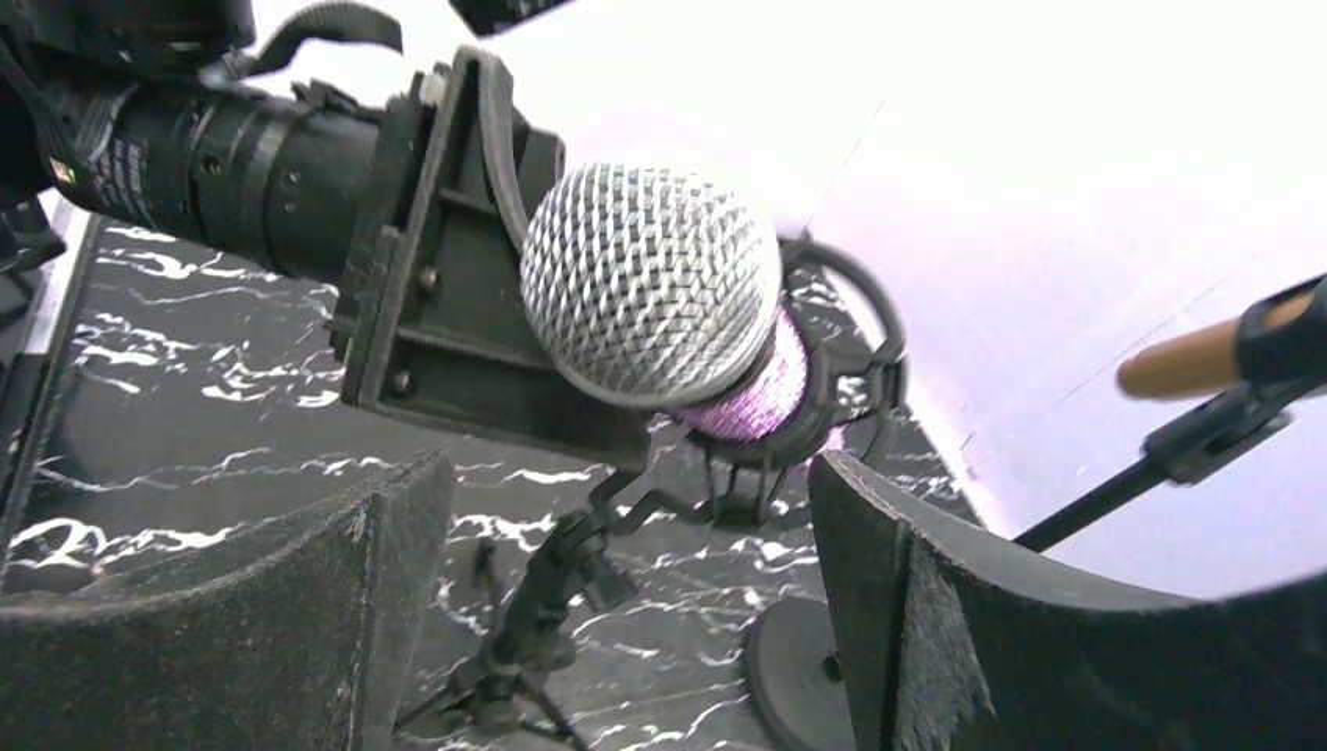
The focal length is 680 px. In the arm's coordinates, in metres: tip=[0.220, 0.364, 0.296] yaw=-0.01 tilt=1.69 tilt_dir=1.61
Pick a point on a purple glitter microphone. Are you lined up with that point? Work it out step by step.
Purple glitter microphone: pixel (651, 262)
Going straight down, the gripper lands at: (629, 462)
Gap right in the picture: about -0.011 m (measured parallel to the ground, though from here the point appears right of the landing spot)
Gap up in the picture: about 0.011 m
Picture right, in the arm's axes = (cos(yaw), sin(yaw)) = (cos(-0.01), sin(-0.01)) = (1.000, -0.010)
Picture up, in the arm's axes = (-sin(yaw), cos(yaw)) = (0.010, 1.000)
Move = gap right * picture right + gap up * picture up = -0.011 * (1.000, -0.010) + 0.011 * (0.010, 1.000) = (-0.011, 0.011) m
Target = tip + move = (0.220, 0.364) + (-0.011, 0.011) = (0.209, 0.375) m
Length of the move = sqrt((-0.011)^2 + 0.011^2) = 0.016 m
Lined up (within 0.02 m)? 0.016 < 0.02, so yes
